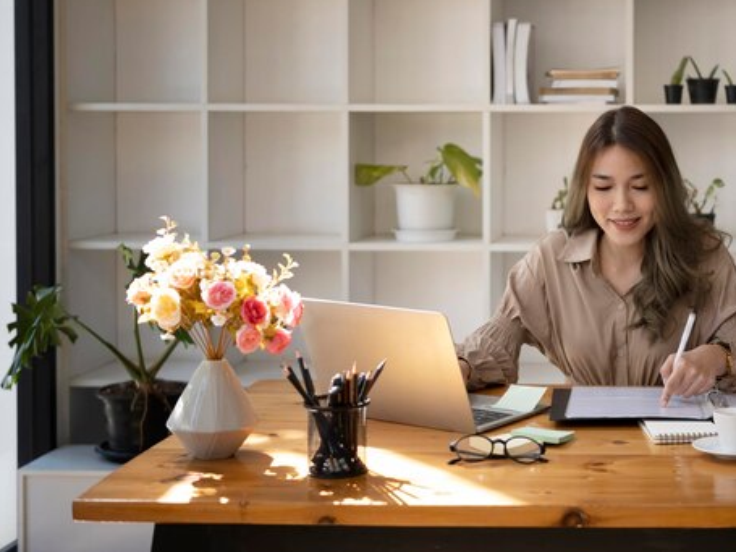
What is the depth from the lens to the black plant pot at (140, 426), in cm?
380.1
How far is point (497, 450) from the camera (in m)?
2.109
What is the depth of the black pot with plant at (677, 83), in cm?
402.7
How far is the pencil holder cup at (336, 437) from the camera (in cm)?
199.9
